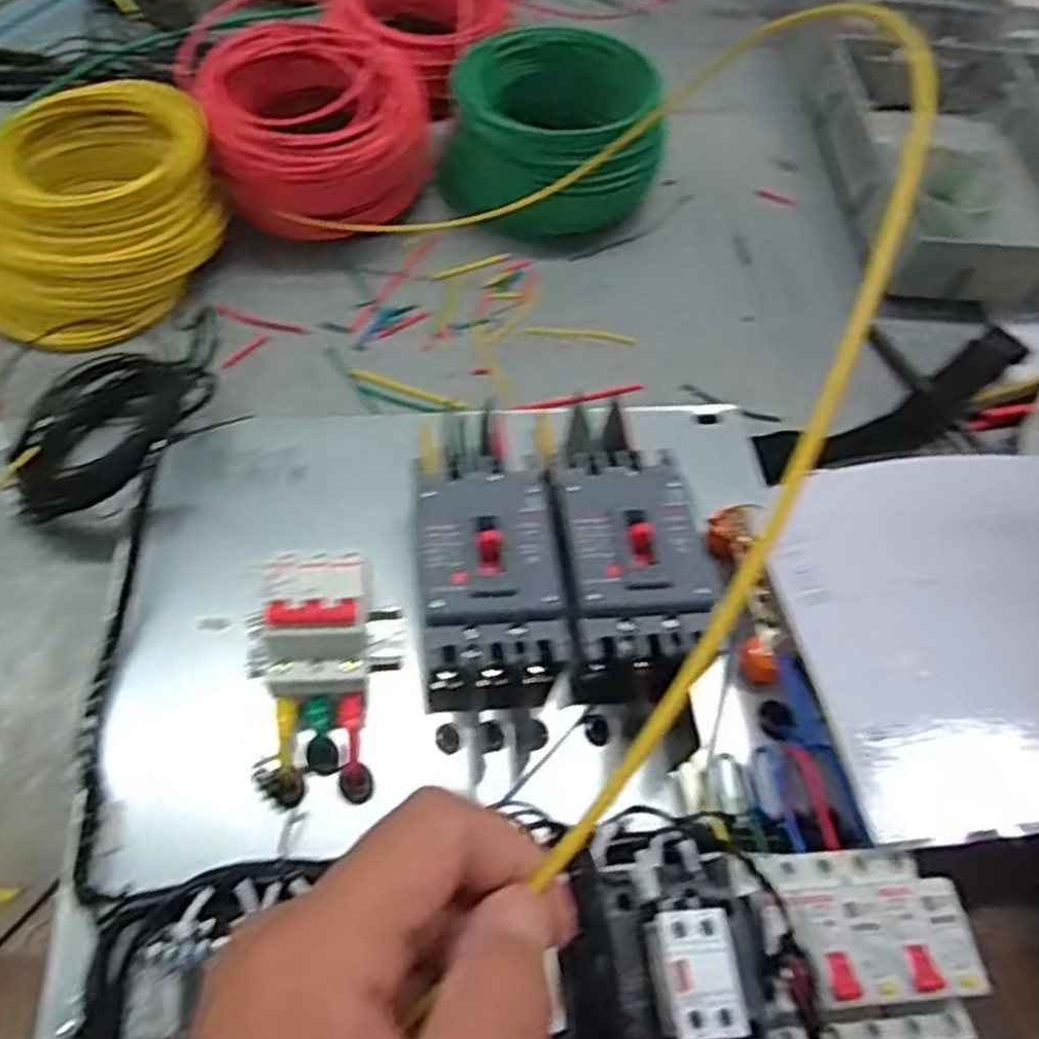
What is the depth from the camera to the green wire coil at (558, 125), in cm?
71.7
